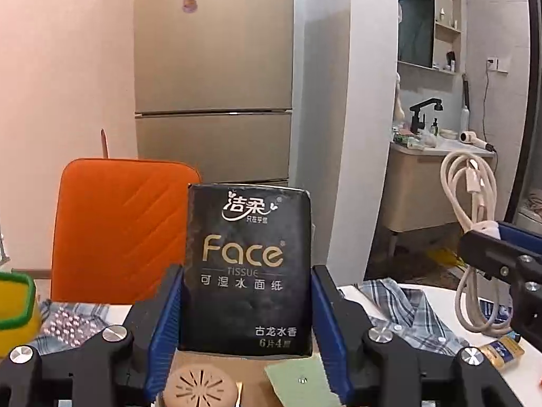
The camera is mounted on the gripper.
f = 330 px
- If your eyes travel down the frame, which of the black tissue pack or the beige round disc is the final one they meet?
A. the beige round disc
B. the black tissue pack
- A. the beige round disc
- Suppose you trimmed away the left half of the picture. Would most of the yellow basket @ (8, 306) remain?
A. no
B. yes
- A. no
